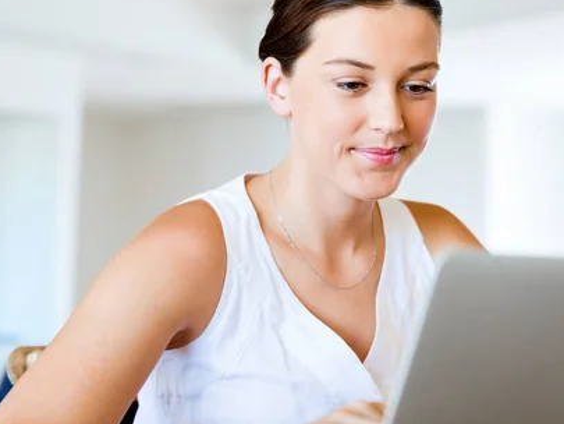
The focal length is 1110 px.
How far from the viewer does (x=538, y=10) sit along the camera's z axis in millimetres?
6204

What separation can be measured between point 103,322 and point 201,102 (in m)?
8.13

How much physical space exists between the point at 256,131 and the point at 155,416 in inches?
321

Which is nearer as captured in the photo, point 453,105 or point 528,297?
point 528,297

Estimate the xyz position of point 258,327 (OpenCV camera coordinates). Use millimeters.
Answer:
(-28, 134, 1289)

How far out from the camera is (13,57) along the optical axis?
22.9 feet

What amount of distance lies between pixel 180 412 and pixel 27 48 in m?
6.10

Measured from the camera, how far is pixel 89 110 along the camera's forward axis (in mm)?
9479

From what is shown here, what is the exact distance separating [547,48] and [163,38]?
249 centimetres

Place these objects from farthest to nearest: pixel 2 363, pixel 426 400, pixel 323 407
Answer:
pixel 2 363
pixel 323 407
pixel 426 400

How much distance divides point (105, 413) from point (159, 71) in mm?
7026

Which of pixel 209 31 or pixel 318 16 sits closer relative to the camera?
pixel 318 16

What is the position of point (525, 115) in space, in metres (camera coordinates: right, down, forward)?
(1.94, -0.77, 8.84)

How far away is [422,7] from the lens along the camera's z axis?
4.15ft

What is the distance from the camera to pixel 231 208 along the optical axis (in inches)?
53.6

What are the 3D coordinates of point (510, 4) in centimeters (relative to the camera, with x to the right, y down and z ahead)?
(131, -118, 634)

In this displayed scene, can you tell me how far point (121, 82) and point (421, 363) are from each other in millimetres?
7840

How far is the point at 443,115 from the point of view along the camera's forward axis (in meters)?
8.85

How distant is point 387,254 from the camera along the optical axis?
1.47 m

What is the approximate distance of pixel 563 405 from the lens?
662 mm

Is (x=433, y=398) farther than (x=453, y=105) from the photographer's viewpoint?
No

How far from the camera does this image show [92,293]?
108 centimetres

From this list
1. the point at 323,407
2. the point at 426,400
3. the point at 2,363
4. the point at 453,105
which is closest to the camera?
the point at 426,400
